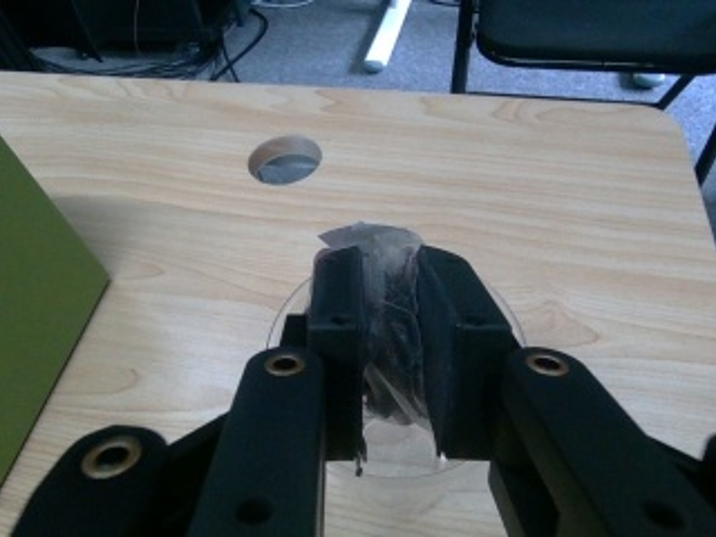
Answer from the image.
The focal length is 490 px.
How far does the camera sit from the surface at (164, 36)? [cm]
Approx. 141.3 centimeters.
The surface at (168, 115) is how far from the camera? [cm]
Approx. 36.6 centimeters.
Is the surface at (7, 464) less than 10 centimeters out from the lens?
No.
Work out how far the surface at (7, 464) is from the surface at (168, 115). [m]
Approx. 0.259 meters.
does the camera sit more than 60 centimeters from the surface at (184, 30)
Yes.
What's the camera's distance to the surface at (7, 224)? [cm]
Approx. 19.7 centimeters.
